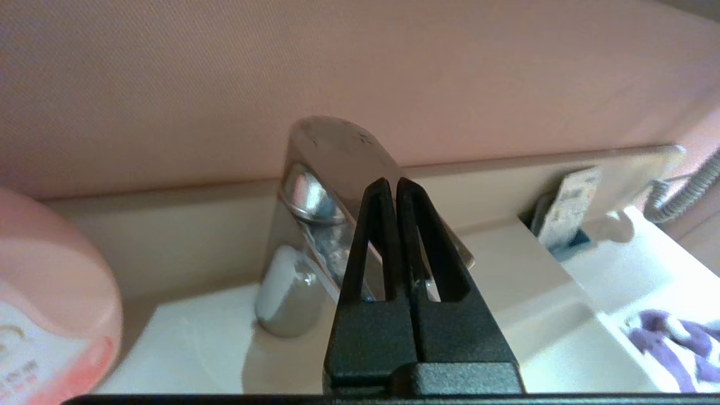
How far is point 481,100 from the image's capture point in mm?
281

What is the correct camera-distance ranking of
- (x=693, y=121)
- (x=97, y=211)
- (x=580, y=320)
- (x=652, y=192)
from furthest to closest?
(x=652, y=192), (x=693, y=121), (x=580, y=320), (x=97, y=211)

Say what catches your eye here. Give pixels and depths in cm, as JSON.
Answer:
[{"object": "pink bottle", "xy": [45, 298], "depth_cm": 15.0}]

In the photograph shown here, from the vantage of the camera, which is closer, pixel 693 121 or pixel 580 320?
pixel 580 320

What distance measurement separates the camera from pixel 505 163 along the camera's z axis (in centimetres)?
35.4

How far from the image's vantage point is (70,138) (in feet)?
0.578

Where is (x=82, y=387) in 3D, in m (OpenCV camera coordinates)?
(-0.155, 0.100, 0.204)

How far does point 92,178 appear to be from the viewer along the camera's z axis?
0.641 feet

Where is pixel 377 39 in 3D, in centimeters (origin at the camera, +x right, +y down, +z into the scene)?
(1.1, -9.6, 20.7)

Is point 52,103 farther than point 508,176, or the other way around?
point 508,176

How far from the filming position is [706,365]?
385mm

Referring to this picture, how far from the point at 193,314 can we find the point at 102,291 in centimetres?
9.9

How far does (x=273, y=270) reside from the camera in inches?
9.22

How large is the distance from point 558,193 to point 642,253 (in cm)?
25.6

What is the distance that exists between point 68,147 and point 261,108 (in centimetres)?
9.6

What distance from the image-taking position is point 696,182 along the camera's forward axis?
0.477 metres

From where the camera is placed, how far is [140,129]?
18.8cm

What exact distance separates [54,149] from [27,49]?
0.163ft
